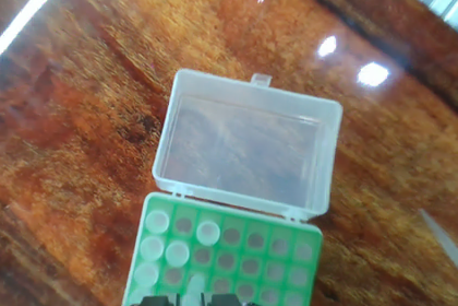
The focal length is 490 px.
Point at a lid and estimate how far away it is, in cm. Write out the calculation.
Location: (246, 150)
Endpoints: (165, 122), (333, 159)
Apparent size = sqrt((333 - 165)^2 + (159 - 122)^2) = 172 px
Physical size ≈ 13.9 cm
Distance from the camera = focal length * physical size / apparent size = 490 * 13.9 / 172 = 39.6 cm
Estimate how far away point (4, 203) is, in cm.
47.0
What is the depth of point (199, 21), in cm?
47.1
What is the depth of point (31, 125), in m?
0.471
